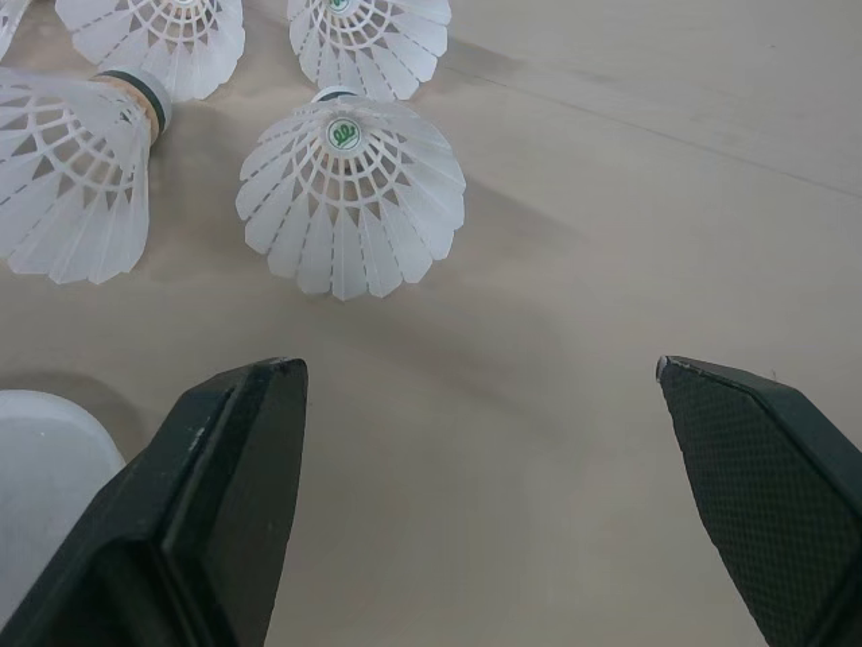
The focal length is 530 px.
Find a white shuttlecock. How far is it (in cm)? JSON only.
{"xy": [183, 41], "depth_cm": 21.8}
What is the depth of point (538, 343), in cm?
18.0
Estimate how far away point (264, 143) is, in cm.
17.8
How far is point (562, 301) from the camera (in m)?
0.190
